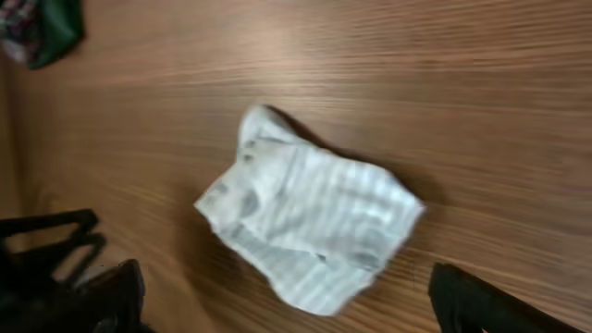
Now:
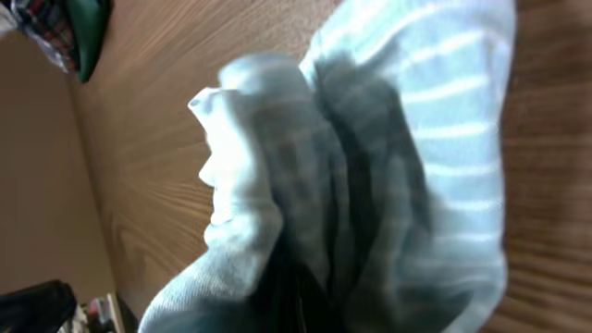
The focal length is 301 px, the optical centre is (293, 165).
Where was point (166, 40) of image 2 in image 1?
[131, 85]
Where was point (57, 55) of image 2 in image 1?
[19, 52]
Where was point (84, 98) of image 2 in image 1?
[25, 79]
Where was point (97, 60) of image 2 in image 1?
[54, 61]
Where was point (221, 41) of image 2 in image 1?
[168, 106]
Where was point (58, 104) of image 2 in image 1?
out of view
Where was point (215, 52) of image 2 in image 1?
[163, 109]
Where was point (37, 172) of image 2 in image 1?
out of view
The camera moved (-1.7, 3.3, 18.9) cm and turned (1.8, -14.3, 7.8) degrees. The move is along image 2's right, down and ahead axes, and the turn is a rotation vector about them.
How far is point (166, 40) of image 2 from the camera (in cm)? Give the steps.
Match in image 1: (131, 85)
Lens distortion: small
Corrected for the turn = (131, 85) rotated by (-1.8, 14.3, -7.8) degrees = (211, 118)
Shift in y = 118 − 40 = 78 px
Pixels from centre = 118 − 165 = -47 px
Depth = (focal length × move down − pixels from centre × move ahead) / shift = (301 × 3.3 − (-47) × 18.9) / 78 = (993.3 − (-888.3)) / 78 = 1881.6 / 78 = 24.1 cm
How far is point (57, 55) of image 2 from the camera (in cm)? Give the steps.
Match in image 1: (19, 52)
Lens distortion: small
Corrected for the turn = (19, 52) rotated by (-1.8, 14.3, -7.8) degrees = (125, 107)
Shift in x = 125 − 57 = 68 px
Pixels from centre = 125 − 293 = -168 px
Depth = (focal length × move right − pixels from centre × move ahead) / shift = (301 × (-1.7) − (-168) × 18.9) / 68 = (-511.7 − (-3175.2)) / 68 = 2663.5 / 68 = 39.2 cm
